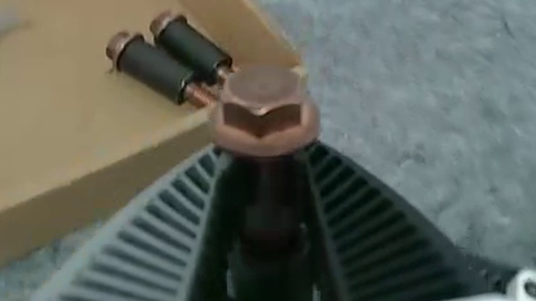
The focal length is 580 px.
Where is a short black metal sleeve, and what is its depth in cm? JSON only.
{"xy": [143, 61], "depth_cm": 26.2}
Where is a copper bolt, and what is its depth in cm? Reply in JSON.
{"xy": [264, 117], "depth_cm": 10.8}
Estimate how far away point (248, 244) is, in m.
0.123
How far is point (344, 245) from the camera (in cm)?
9.1
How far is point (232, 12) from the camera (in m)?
0.288
